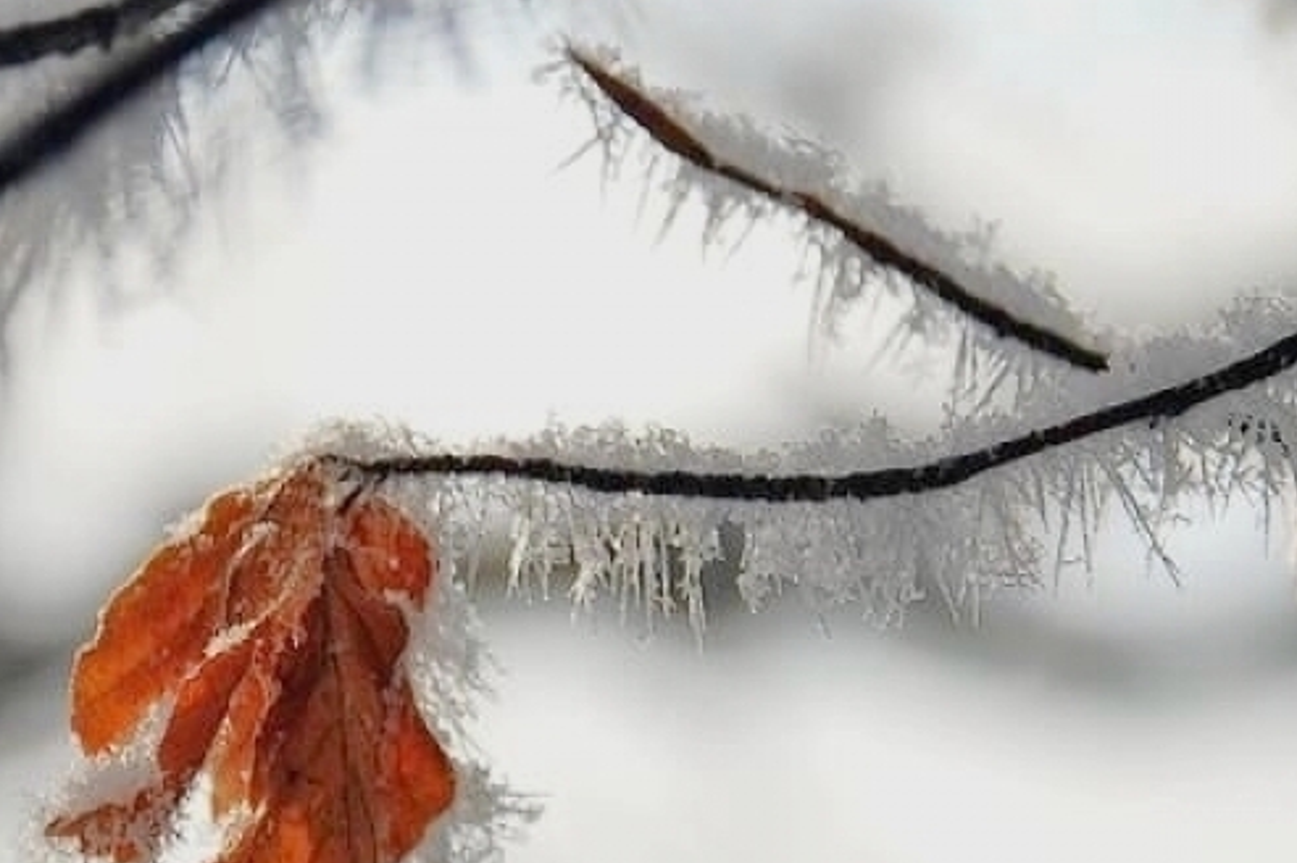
1. Longest visible extent of the dark branch at [827, 217]?
2.2 inches
2. How much is the distance from the small orange leaf fragment at [272, 761] to the dark branch at [827, 217]?
2.8 inches
3. What's the actual width across the dark branch at [827, 217]?
0.1 inches
